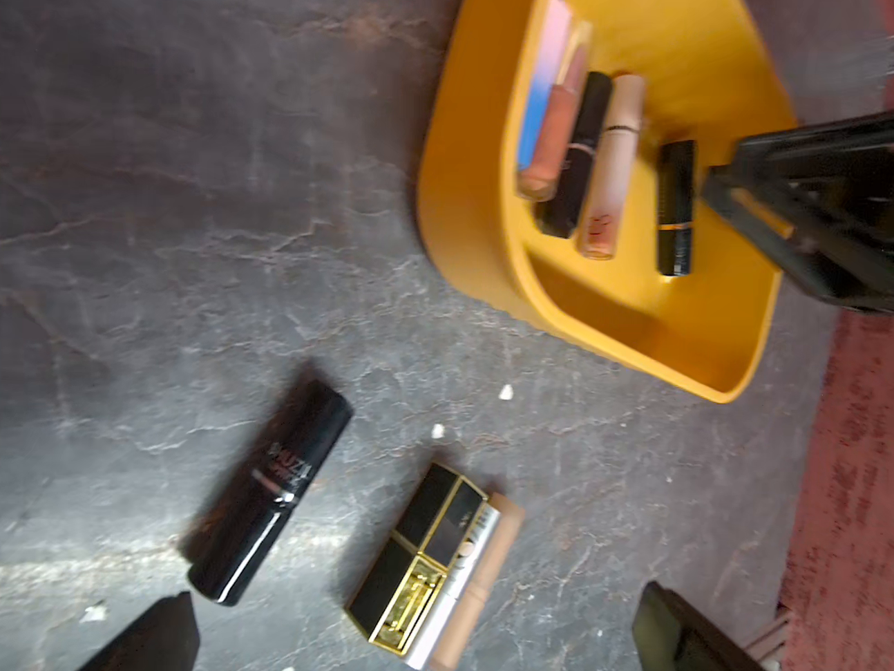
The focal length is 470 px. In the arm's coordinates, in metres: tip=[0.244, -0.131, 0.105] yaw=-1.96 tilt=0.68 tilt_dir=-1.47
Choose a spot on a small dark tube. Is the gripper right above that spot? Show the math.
Small dark tube: pixel (258, 504)
Going straight down, the gripper lands at: (275, 471)
Error right in the image ≈ -0.007 m
Error up in the image ≈ -0.009 m
Image right, in the arm's axes = (cos(yaw), sin(yaw)) = (cos(-1.96), sin(-1.96)) = (-0.379, -0.925)
Image up, in the arm's axes = (-sin(yaw), cos(yaw)) = (0.925, -0.379)
Move = error right × image right + error up × image up = -0.007 × (-0.379, -0.925) + (-0.009) × (0.925, -0.379) = (-0.006, 0.010) m
Target = tip + move = (0.244, -0.131) + (-0.006, 0.010) = (0.238, -0.121) m
Length of the move = √((-0.006)² + 0.010²) = 0.012 m
Lined up (within 0.02 m)? 0.012 < 0.02, so yes
